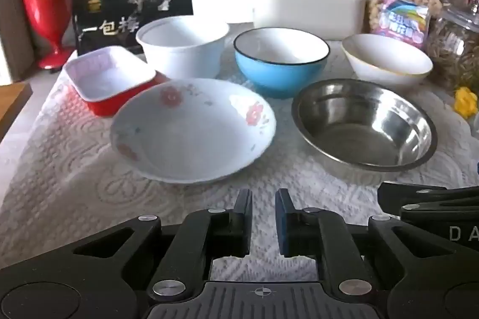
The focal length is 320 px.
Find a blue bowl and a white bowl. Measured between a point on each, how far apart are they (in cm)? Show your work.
Blue bowl: pixel (266, 50), depth ≈ 50.2 cm
White bowl: pixel (184, 131), depth ≈ 38.6 cm
Gap in the image plane ≈ 16.4 cm
Depth gap = 50.2 − 38.6 = 11.6 cm
Straight-line distance = √(gap in the image plane² + depth gap²) = √(16.4² + 11.6²) = 20.1 cm
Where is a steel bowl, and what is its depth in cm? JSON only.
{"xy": [367, 135], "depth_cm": 39.9}
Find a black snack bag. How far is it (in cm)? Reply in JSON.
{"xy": [111, 6], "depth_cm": 50.9}
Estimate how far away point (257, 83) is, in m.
0.440
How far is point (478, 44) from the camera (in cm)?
44.7
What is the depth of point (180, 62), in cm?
43.0
